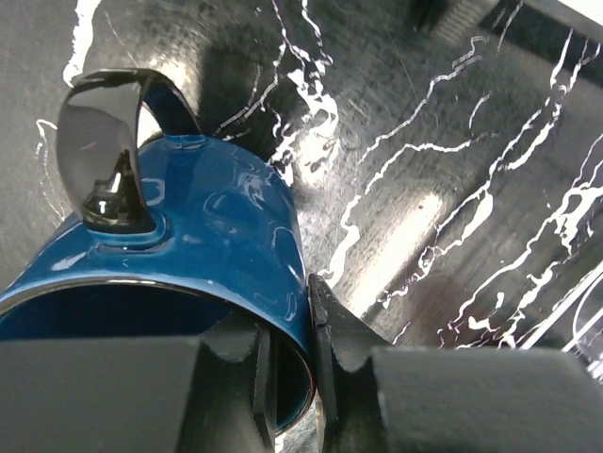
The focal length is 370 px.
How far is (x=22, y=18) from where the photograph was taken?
134mm

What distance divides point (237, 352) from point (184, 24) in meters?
0.131

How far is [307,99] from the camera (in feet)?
0.521

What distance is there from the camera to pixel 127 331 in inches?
5.04

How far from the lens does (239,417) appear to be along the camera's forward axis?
0.203 ft

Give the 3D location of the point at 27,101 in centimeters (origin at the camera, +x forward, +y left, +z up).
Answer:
(14.6, 11.0, 5.2)

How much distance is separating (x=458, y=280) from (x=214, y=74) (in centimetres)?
17.0

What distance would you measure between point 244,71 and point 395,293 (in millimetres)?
142

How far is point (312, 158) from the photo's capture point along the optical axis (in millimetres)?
171

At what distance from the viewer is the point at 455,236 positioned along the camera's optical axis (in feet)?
0.656

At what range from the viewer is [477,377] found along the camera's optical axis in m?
0.032

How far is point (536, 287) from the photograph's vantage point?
0.224 meters

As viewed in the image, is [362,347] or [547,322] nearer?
[362,347]

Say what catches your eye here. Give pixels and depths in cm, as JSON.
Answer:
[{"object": "dark navy mug", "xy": [188, 226], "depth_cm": 9.2}]

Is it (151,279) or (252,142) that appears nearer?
(151,279)

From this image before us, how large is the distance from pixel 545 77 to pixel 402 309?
0.138m

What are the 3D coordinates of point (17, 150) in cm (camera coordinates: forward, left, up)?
(15.3, 12.1, 3.3)

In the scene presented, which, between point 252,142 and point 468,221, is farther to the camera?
point 468,221
